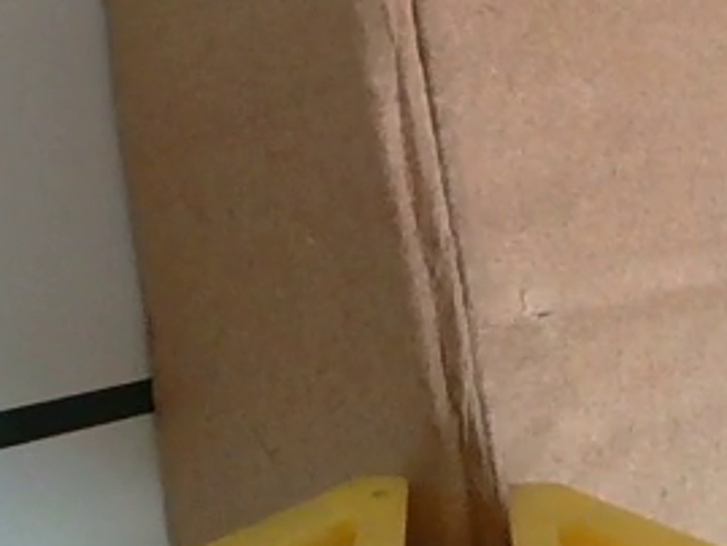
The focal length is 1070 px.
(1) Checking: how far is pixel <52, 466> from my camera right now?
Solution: Approx. 12.5 centimeters.
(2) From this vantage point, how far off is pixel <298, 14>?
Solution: Approx. 9.9 centimeters.
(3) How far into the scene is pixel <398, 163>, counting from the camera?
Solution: Approx. 9.2 centimeters.
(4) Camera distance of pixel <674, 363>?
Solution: Approx. 11.2 centimeters.
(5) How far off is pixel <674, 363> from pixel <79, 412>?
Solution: Approx. 6.7 centimeters.
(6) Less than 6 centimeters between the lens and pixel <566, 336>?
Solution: No.
